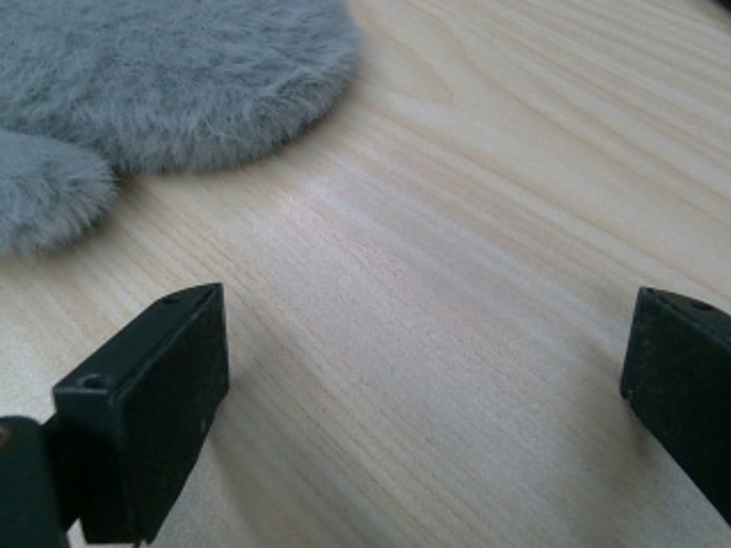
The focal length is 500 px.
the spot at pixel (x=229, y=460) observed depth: 3.8in
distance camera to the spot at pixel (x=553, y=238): 4.8in
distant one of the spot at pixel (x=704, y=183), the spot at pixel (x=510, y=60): The spot at pixel (x=510, y=60)
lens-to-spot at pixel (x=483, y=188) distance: 5.0in
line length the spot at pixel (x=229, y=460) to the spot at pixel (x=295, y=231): 2.1in
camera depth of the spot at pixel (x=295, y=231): 4.8in
